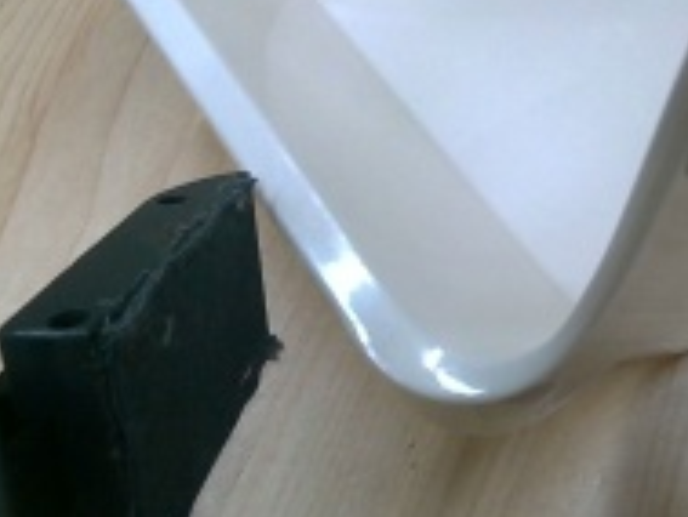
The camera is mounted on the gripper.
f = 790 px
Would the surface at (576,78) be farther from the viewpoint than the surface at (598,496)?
yes
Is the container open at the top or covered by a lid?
The container is open at the top.
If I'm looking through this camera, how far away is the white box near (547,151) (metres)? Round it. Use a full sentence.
From the look of it, the white box near (547,151) is 0.16 m from the camera.
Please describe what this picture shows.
The picture shows a close view of a glossy white tray with a rounded corner on a light wooden surface, with a rough-edged black gripper part at the lower left.
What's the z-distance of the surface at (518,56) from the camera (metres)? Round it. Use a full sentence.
The surface at (518,56) has a depth from the camera of 0.18 m.
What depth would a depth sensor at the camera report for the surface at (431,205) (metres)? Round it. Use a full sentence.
The depth at the surface at (431,205) is 0.16 m.
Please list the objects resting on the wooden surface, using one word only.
Tray
